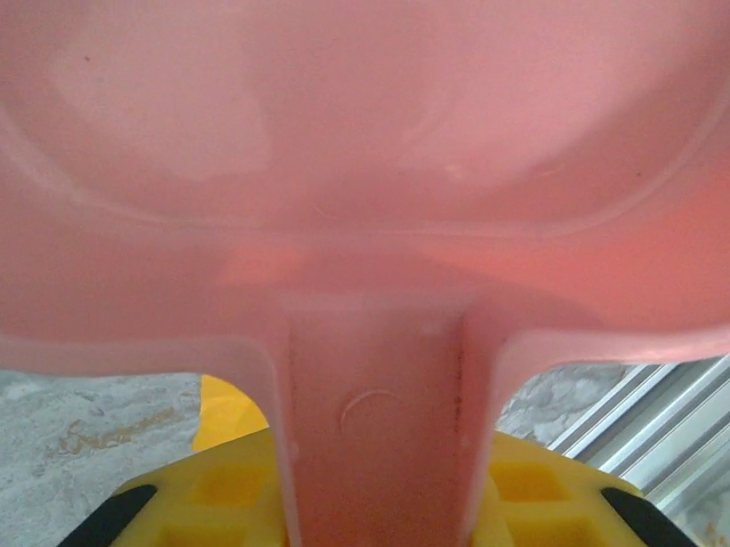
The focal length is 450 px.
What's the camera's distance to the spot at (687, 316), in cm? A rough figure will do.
6

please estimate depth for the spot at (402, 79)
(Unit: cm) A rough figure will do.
7

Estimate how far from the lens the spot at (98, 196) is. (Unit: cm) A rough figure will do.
7

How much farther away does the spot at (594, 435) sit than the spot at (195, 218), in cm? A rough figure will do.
22

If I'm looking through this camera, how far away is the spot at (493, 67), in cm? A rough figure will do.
7

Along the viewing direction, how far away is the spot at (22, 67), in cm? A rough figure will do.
7

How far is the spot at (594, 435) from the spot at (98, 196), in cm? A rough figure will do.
31

